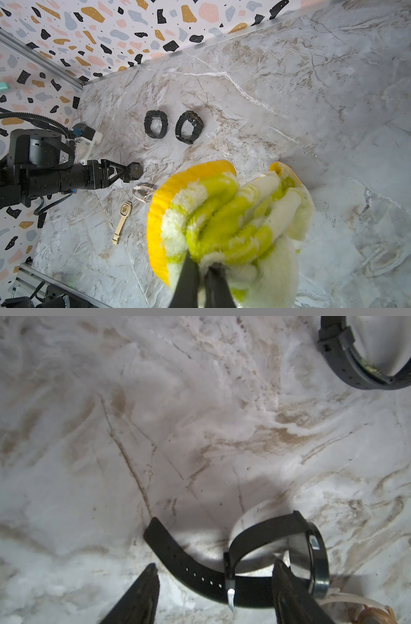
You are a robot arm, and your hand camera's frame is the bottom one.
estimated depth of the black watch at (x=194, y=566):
11.9 cm
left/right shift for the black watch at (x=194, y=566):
1.2 cm left
